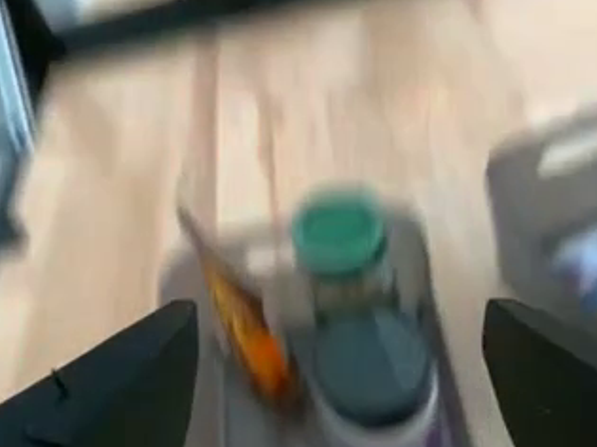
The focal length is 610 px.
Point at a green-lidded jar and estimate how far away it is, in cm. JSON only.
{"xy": [338, 222], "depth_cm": 27.7}
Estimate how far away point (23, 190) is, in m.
0.528
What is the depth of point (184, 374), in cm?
9.6
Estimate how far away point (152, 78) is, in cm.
58.9
